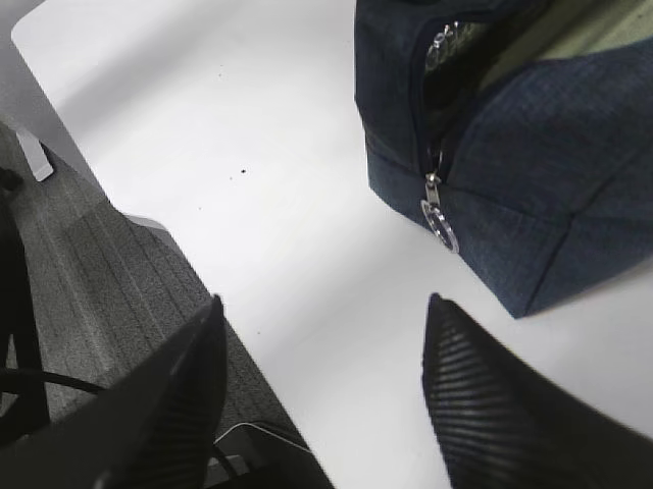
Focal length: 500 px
<question>In the tool frame, what is the left/right and up/down move toward the bag at column 517, row 157 in mm? No need to be exact. Just the number. Positive means right and down.</question>
<answer>(+73, -20)</answer>
<question>Along the tool's pointing axis, how far past the tip is the bag at column 517, row 157 in mm? No need to be exact. Just the number.</question>
<answer>77</answer>
